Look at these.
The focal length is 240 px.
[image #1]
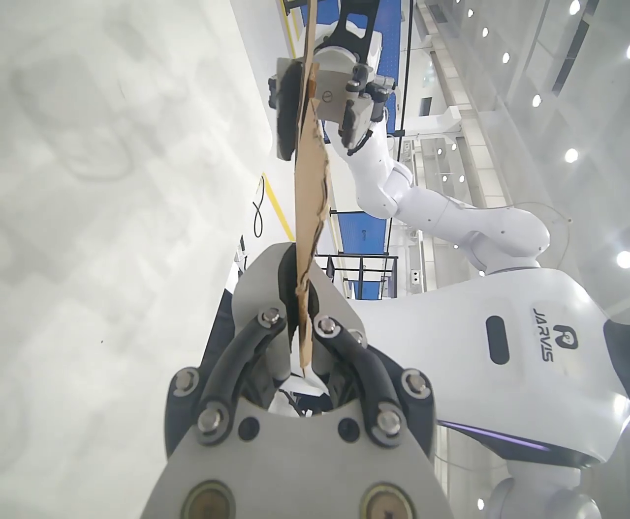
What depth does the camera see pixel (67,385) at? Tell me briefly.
Depth: 19.3 cm.
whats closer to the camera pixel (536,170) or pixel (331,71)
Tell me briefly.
Should be pixel (331,71).
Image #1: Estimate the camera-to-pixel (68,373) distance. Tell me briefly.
I'd say 19.5 cm.
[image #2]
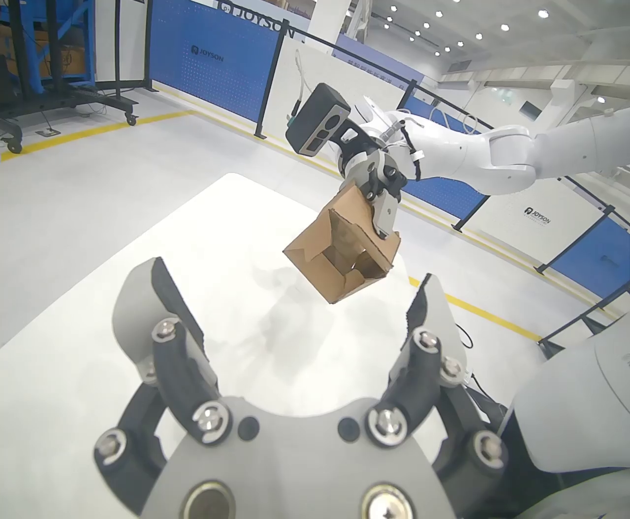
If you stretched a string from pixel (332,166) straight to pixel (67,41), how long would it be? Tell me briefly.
The distance is about 282.1 cm.
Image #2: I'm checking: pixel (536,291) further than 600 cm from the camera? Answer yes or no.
no
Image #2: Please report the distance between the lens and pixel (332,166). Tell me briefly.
Approximately 298.8 cm.
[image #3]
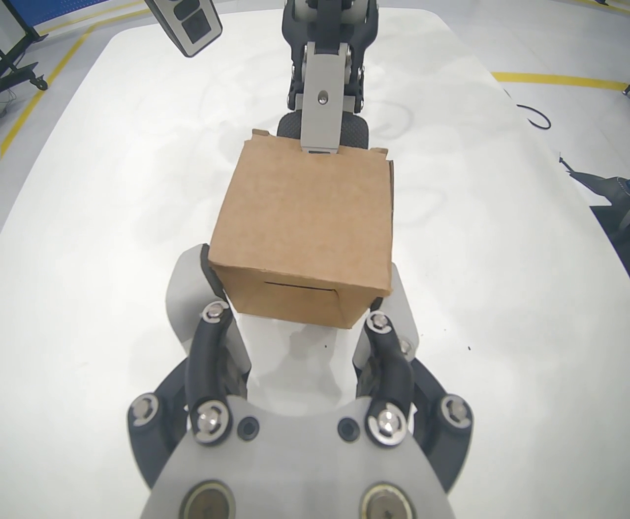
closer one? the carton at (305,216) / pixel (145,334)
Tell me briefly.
the carton at (305,216)
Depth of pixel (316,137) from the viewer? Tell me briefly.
Its depth is about 12.0 cm.
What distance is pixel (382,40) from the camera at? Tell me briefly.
Roughly 33.4 cm.
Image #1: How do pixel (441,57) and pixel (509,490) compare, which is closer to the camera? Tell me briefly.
Pretty sure it's pixel (509,490).
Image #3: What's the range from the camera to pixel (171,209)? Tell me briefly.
About 21.3 cm from the camera.
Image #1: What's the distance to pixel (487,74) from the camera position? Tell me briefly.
Around 435.9 cm.
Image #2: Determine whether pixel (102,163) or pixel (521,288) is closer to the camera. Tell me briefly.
Pixel (102,163), I think.
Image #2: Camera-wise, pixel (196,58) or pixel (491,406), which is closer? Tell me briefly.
The nearer one is pixel (491,406).
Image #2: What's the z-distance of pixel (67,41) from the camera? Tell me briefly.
About 173.9 cm.
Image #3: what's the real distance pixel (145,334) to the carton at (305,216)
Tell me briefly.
roughly 15.0 cm
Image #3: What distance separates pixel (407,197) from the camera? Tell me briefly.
Maybe 21.3 cm.
